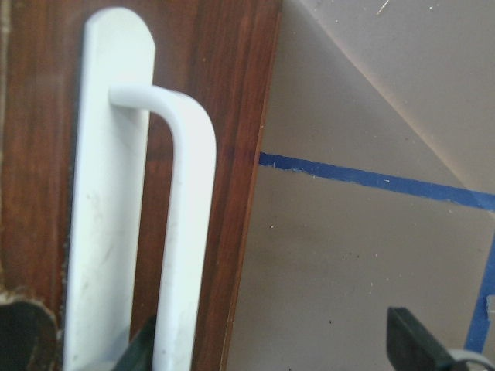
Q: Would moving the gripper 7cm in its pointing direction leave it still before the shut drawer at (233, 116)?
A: no
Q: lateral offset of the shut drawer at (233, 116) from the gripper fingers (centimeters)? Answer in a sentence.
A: Centering the tool tip on the shut drawer at (233, 116) calls for a sideways translation of 2.1cm left.
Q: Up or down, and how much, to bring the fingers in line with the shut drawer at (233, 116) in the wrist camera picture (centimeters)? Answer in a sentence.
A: From the hand camera's perspective, the shut drawer at (233, 116) is offset from the gripper centerline by 9.4cm up.
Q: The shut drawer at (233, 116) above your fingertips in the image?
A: Yes.
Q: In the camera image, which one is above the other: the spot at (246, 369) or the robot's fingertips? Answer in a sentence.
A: The robot's fingertips appear above the spot at (246, 369) in the camera image.
